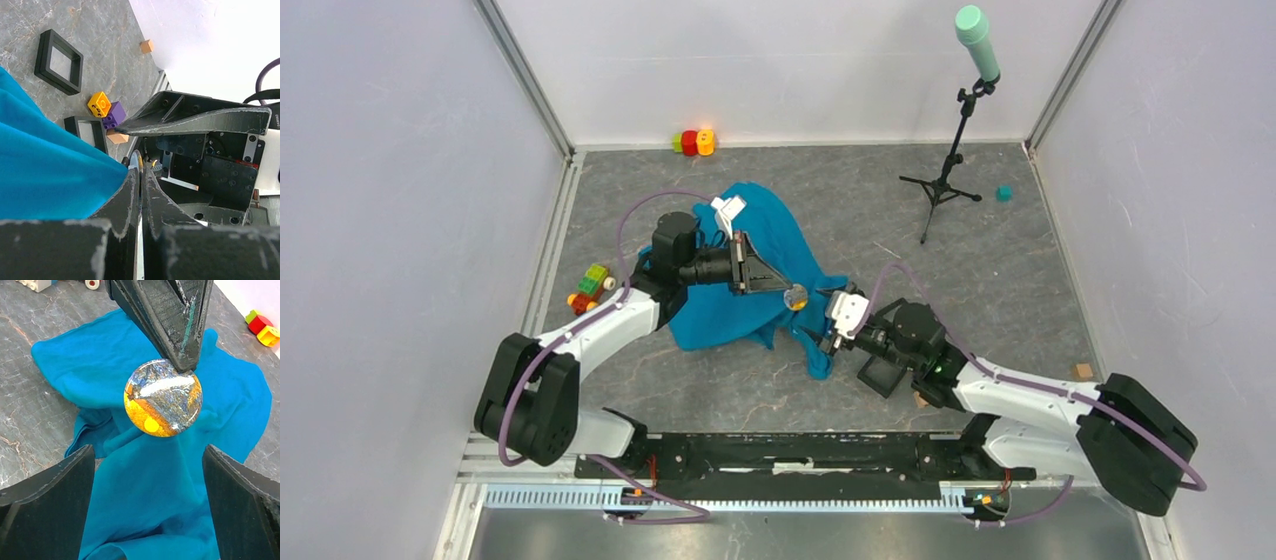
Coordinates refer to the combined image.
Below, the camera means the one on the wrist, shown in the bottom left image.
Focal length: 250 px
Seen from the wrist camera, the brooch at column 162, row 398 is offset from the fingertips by 8 mm to the right.
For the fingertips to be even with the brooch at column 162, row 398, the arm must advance 12 mm.
